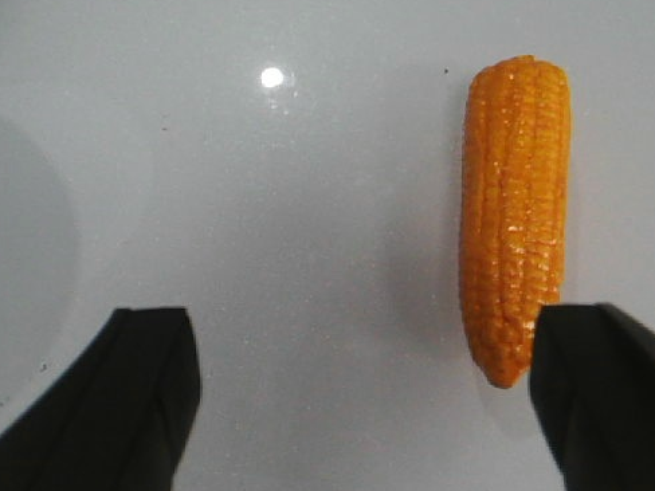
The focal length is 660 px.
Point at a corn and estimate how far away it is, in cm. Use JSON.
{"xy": [518, 106], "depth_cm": 26.8}
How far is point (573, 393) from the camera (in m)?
0.091
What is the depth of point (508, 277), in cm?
24.5
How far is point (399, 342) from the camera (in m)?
0.278
